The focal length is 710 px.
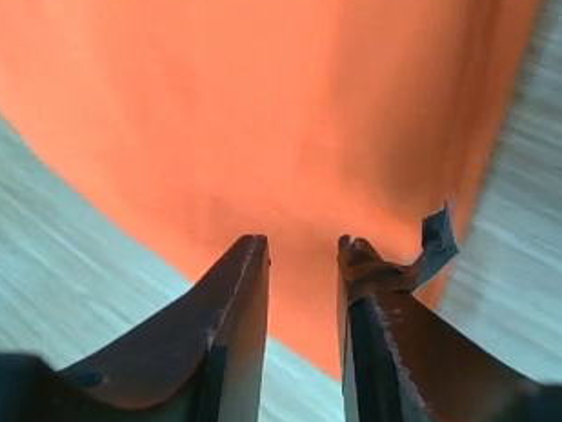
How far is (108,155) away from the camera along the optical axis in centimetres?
21.0

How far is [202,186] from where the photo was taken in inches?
7.62

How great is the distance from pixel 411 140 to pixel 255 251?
4.3 centimetres

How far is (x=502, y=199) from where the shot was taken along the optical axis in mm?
156

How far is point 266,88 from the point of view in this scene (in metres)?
0.166

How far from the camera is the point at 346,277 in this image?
0.410ft

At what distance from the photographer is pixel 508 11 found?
132mm

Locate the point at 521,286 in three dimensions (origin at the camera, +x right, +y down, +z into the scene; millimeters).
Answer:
(55, 17, 162)

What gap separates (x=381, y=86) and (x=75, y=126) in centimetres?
10.8

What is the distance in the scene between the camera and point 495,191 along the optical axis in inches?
6.14

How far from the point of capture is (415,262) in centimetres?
16.0

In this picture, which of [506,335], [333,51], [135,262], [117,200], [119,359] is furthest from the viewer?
[135,262]

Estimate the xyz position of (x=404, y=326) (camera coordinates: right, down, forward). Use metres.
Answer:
(0.016, 0.015, 0.095)

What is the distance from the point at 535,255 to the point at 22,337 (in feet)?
1.084

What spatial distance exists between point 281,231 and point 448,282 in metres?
0.044

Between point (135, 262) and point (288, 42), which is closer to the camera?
point (288, 42)

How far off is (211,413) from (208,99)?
0.116 metres

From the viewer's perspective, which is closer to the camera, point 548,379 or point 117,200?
point 548,379

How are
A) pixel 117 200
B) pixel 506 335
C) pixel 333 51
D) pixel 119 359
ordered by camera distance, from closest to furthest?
pixel 119 359 < pixel 333 51 < pixel 506 335 < pixel 117 200

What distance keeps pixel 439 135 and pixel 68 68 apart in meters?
0.113

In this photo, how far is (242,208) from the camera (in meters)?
0.188

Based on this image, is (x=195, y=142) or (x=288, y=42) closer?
(x=288, y=42)

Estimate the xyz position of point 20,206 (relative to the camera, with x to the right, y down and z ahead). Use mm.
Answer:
(-122, -3, 341)
